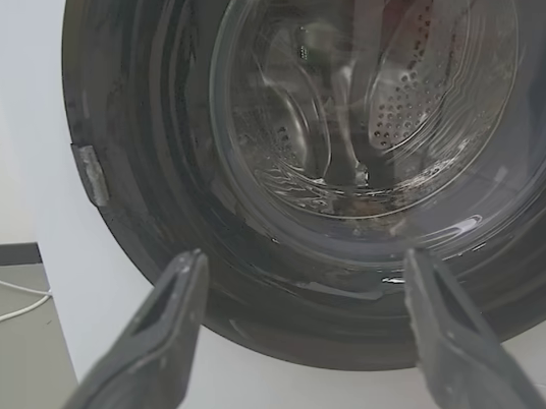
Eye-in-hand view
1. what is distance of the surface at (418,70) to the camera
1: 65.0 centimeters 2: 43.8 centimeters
2
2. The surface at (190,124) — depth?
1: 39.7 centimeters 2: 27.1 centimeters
1
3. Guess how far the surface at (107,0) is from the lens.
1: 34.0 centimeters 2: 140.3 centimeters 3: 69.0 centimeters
1
